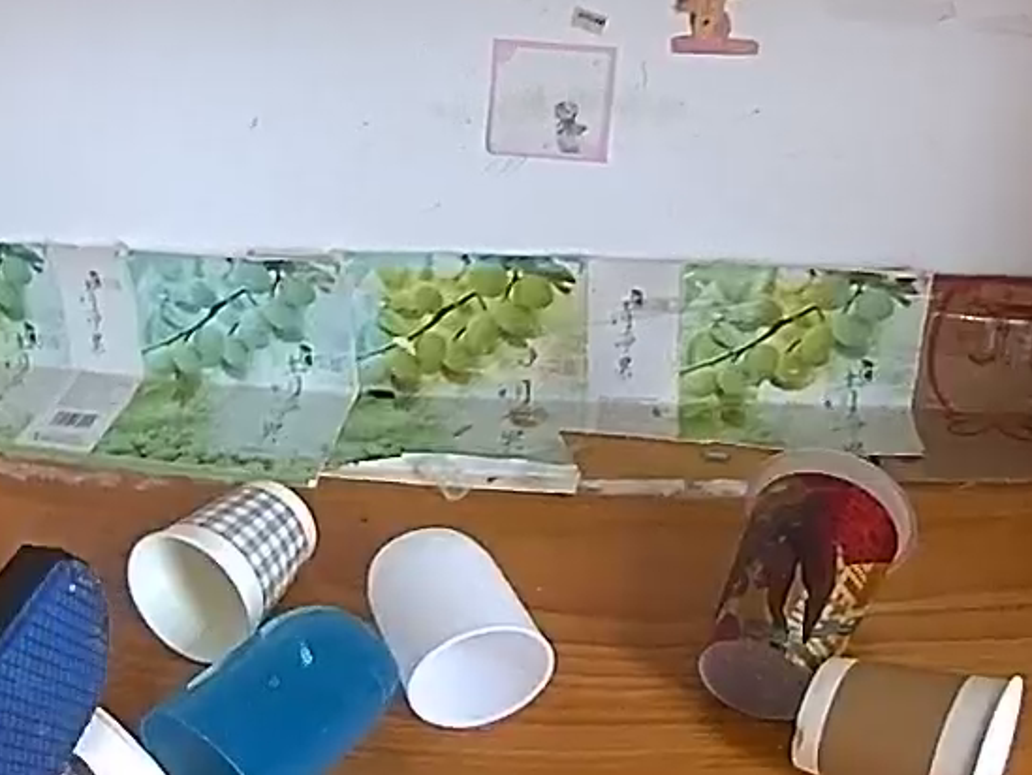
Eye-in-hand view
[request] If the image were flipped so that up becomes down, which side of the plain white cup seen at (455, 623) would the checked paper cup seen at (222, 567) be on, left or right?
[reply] left
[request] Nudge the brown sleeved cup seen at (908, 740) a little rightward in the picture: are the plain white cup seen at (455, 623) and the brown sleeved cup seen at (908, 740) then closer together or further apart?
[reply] further apart
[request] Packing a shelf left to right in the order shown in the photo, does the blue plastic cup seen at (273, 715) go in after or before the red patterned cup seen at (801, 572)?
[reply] before
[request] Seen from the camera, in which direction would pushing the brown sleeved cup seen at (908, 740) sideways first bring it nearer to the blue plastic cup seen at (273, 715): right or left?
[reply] left
